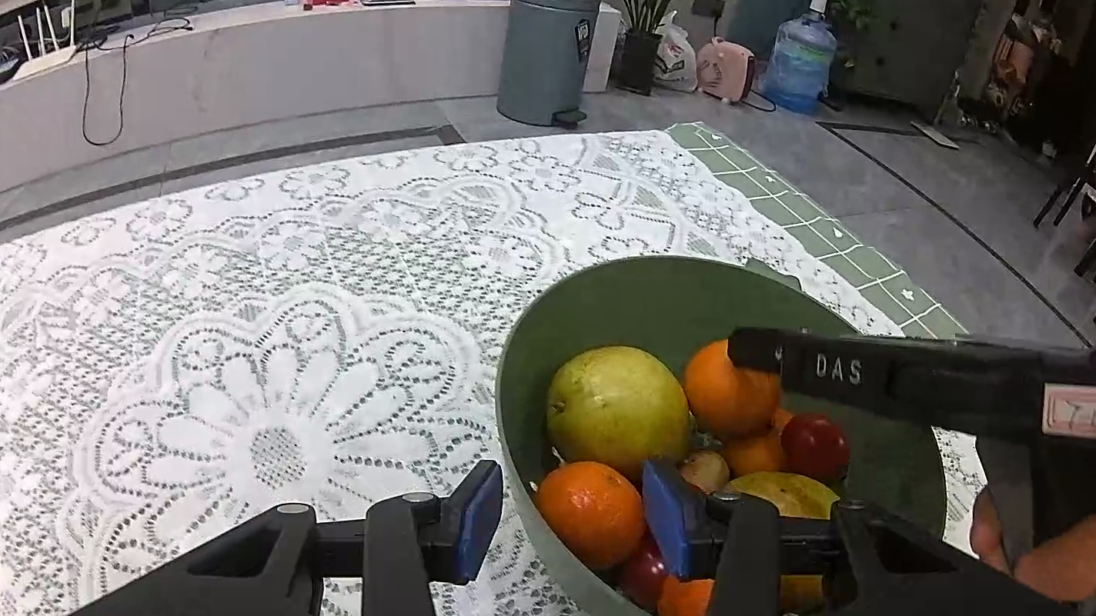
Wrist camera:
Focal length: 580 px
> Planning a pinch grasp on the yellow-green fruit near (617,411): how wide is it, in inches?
2.6 inches wide.
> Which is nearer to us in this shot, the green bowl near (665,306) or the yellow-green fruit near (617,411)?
The nearer one is the yellow-green fruit.
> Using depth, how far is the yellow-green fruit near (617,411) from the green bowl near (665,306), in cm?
Roughly 7.9 centimeters in a straight line.
